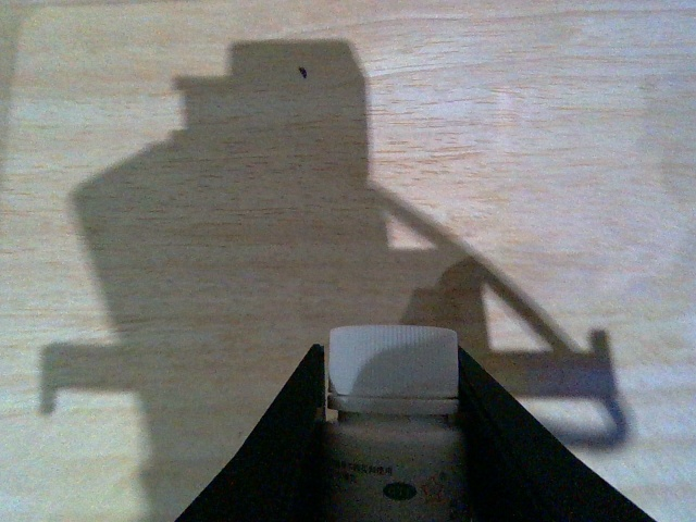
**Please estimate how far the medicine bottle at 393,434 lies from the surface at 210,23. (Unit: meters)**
Best guess: 0.154 metres.

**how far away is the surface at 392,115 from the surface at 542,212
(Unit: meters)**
Around 0.059 metres, point to point.

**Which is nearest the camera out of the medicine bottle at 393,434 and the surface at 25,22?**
Pretty sure it's the medicine bottle at 393,434.

